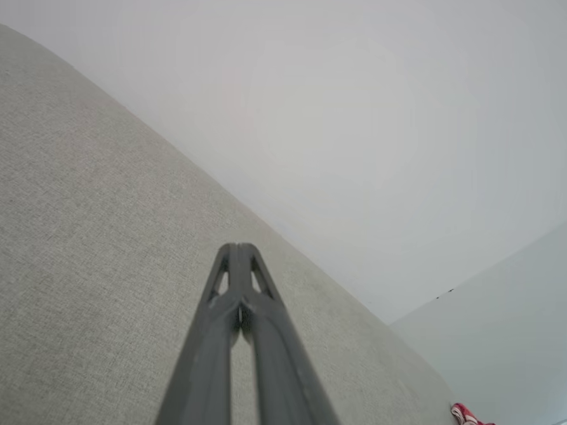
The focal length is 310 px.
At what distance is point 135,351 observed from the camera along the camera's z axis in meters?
0.19

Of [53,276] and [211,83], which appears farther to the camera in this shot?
[211,83]

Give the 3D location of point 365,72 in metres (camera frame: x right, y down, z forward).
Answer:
(0.141, -0.246, 0.562)

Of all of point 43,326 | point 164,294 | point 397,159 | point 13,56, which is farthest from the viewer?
point 397,159

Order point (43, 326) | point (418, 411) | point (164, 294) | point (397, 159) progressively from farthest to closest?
point (397, 159)
point (418, 411)
point (164, 294)
point (43, 326)

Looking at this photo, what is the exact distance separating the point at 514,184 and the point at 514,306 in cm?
39.4

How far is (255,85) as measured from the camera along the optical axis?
559 millimetres

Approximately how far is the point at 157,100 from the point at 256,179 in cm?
24.9

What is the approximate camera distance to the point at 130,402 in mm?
174

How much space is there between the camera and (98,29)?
48.9 cm

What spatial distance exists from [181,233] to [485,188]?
66.3 cm

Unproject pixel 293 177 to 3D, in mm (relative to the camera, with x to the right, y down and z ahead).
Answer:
(18, -74, 658)

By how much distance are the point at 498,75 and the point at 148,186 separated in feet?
1.99

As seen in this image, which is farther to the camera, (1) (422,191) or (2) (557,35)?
(1) (422,191)

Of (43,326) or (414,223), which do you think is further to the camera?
(414,223)

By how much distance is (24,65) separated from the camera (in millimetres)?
308

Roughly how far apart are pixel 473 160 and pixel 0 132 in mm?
753

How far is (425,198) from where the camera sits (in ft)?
2.33

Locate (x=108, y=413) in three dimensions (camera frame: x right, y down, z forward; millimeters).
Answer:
(-97, 113, 162)

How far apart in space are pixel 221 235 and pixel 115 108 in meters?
0.23

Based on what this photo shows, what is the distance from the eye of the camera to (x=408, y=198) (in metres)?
0.70

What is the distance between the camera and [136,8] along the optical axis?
0.48 metres

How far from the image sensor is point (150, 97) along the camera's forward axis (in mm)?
552
